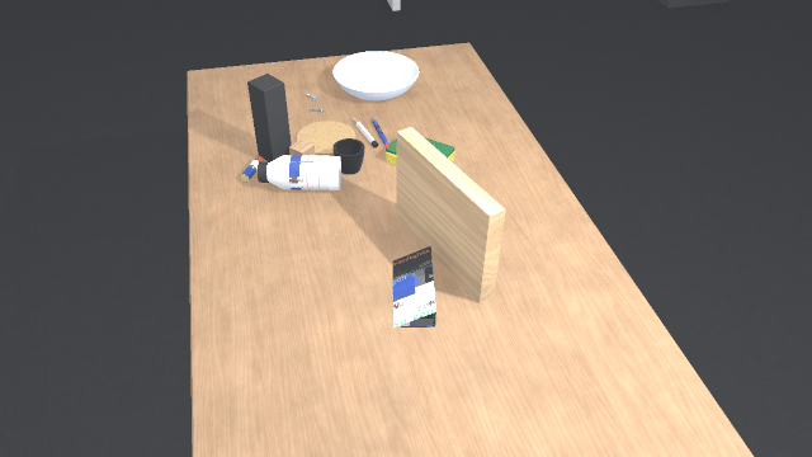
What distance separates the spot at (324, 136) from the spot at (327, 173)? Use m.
0.153

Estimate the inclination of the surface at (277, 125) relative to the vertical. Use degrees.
0

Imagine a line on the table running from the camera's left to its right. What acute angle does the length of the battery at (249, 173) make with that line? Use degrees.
73

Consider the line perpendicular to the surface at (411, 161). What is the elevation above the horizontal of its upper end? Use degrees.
0

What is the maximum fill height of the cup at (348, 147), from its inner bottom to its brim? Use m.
0.033

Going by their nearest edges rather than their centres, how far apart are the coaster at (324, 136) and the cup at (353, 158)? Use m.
0.024

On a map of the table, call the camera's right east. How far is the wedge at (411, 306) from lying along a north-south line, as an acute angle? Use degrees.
2

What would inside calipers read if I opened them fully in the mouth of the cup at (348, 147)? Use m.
0.040

